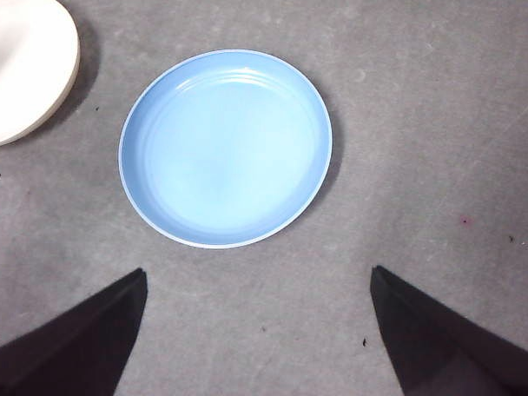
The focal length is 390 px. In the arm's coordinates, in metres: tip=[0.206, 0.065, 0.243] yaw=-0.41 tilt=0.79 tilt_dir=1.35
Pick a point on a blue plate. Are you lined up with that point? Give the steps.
Blue plate: at (226, 146)
Spot straight below the gripper: (307, 325)
Gap right in the image ~ -0.071 m
Gap up in the image ~ 0.164 m
Image right, in the arm's axes = (cos(yaw), sin(yaw)) = (cos(-0.41), sin(-0.41)) = (0.917, -0.399)
Image up, in the arm's axes = (-sin(yaw), cos(yaw)) = (0.399, 0.917)
Move = gap right * image right + gap up * image up = -0.071 * (0.917, -0.399) + 0.164 * (0.399, 0.917) = (0.000, 0.179) m
Target = tip + move = (0.206, 0.065) + (0.000, 0.179) = (0.206, 0.244) m
Length of the move = sqrt(0.000**2 + 0.179**2) = 0.179 m
Lined up (within 0.02 m)? 0.179 >= 0.02, so no
